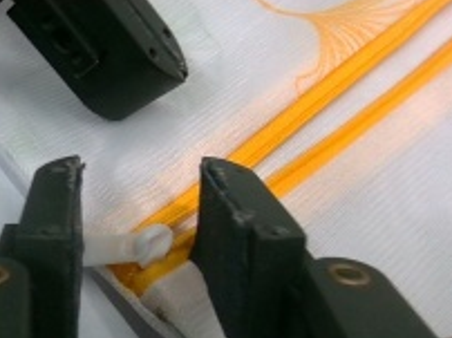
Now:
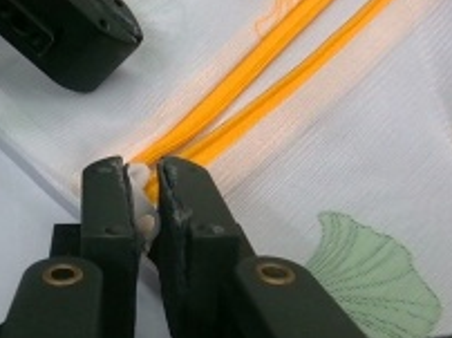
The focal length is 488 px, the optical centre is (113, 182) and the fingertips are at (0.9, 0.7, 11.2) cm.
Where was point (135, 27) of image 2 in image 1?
[181, 62]
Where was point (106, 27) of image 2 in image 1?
[155, 58]
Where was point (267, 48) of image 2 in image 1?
[304, 107]
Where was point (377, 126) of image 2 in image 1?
[410, 211]
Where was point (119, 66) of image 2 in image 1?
[156, 100]
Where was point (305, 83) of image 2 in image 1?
[339, 154]
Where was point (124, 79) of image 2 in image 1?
[155, 114]
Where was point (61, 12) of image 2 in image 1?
[109, 34]
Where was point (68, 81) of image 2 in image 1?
[98, 107]
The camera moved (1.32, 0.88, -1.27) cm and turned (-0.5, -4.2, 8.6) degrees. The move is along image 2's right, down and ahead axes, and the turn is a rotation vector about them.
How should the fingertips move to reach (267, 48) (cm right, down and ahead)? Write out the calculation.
Same point in image 1: (304, 107)
Lens distortion: small
With the camera's turn undone = (304, 107) rotated by (0.5, 4.2, -8.6) degrees = (332, 69)
Parallax in x = 332 - 267 = 65 px
Pixels from centre = 332 - 113 = 219 px
Depth = (focal length * move right - pixels from centre * move ahead) / parallax = (488 * 1.32 - 219 * (-1.27)) / 65 = (644.16 - (-278.13)) / 65 = 922.29 / 65 = 14.2 cm
Right of the camera = (x - centre x) * depth / focal length = (267 - 113) * 14.2 / 488 = 4.5 cm
Down from the camera = (y - centre y) * depth / focal length = (48 - 182) * 14.2 / 488 = -3.9 cm
From the fingertips = (right, down, depth) - fingertips = (4.5, -3.9, 14.2) - (0.9, 0.7, 11.2) = (3.6, -4.6, 3.0) cm
Between the fingers? no
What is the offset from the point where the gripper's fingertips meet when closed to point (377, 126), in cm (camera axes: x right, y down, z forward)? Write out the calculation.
Same point in image 1: (410, 211)
Lens distortion: small
With the camera's turn undone = (410, 211) rotated by (0.5, 4.2, -8.6) degrees = (462, 158)
Parallax in x = 462 - 377 = 85 px
Pixels from centre = 462 - 113 = 349 px
Depth = (focal length * move right - pixels from centre * move ahead) / parallax = (488 * 1.32 - 349 * (-1.27)) / 85 = (644.16 - (-443.23)) / 85 = 1087.39 / 85 = 12.8 cm
Right of the camera = (x - centre x) * depth / focal length = (377 - 113) * 12.8 / 488 = 6.9 cm
Down from the camera = (y - centre y) * depth / focal length = (126 - 182) * 12.8 / 488 = -1.5 cm
From the fingertips = (right, down, depth) - fingertips = (6.9, -1.5, 12.8) - (0.9, 0.7, 11.2) = (6.0, -2.2, 1.6) cm
Between the fingers? no
